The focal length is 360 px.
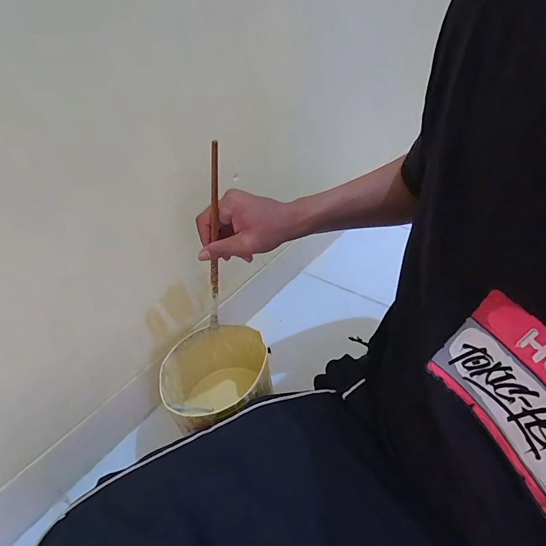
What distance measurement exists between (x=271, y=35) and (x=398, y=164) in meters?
0.268

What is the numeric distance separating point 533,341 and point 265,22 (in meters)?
0.496

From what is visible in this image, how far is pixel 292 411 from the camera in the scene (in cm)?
40.5

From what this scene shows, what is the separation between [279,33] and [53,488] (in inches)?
29.00

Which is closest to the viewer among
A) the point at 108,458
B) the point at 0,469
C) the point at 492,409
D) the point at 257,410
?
the point at 492,409

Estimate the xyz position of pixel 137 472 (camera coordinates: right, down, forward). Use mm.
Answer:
(-131, 193, 354)

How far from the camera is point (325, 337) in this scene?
702 millimetres

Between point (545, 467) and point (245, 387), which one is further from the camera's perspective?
point (245, 387)

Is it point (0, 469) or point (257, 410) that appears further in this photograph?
point (0, 469)

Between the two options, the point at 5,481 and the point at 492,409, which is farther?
the point at 5,481

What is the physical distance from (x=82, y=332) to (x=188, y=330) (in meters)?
0.164

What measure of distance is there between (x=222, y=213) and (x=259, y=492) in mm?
288

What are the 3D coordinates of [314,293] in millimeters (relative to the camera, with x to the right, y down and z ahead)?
(93, 45, 797)

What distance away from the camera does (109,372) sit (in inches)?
21.04

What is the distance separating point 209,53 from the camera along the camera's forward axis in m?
0.488

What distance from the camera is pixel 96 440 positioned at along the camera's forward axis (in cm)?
56.4

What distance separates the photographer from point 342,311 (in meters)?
0.748

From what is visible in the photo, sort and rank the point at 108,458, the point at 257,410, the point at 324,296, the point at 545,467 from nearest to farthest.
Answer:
the point at 545,467 → the point at 257,410 → the point at 108,458 → the point at 324,296

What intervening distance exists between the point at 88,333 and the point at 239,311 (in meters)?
0.391

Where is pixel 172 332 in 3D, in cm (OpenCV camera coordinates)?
(-16.3, 9.6, 58.5)

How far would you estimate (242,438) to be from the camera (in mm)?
381

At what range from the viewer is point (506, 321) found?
0.226 metres

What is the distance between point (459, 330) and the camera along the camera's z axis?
0.837ft
